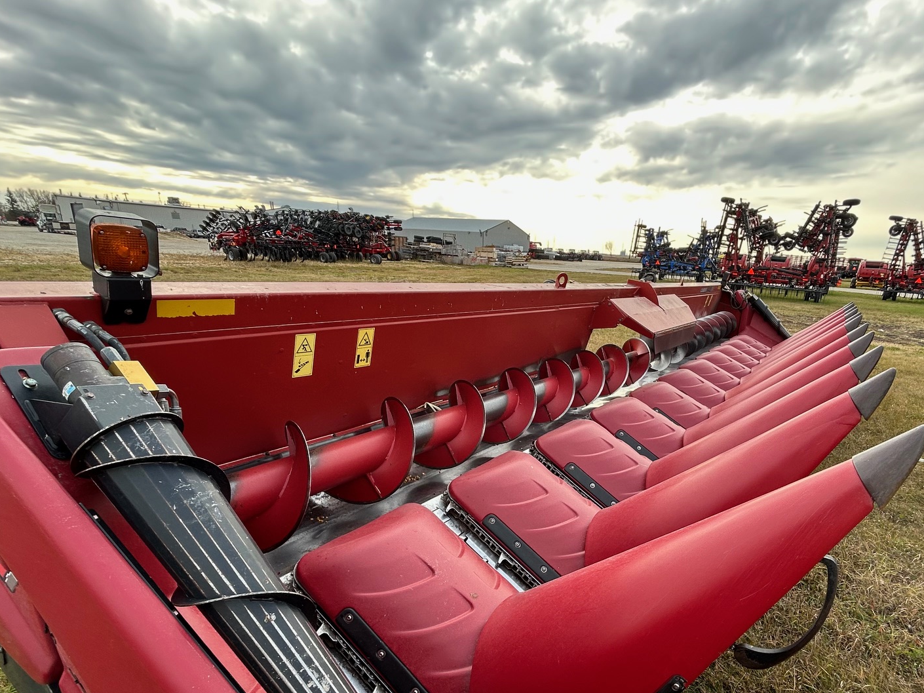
The distance between the lens and the warning light housing at (120, 261) is one hundred sixty-two centimetres.
In camera coordinates, the black metal cover plate at (394, 672) has a depth of one hundred fifty-seven centimetres.
As for the point at (116, 615) and the point at (132, 244), the farther away is the point at (132, 244).
The distance from the camera to the point at (225, 607) comes out to one hundred eleven centimetres.
As the crow flies, the warning light housing at (120, 261) to the black metal cover plate at (394, 672) is one hundred seventeen centimetres.
Relative to the camera, the point at (622, 617) sits at a depth of one hundred twenty-two centimetres.
A string stretched from the point at (132, 244) to the point at (225, 607) would measure one hundred centimetres.
The direct distance between the point at (622, 617) and the point at (116, 615) works out to eighty-two centimetres.
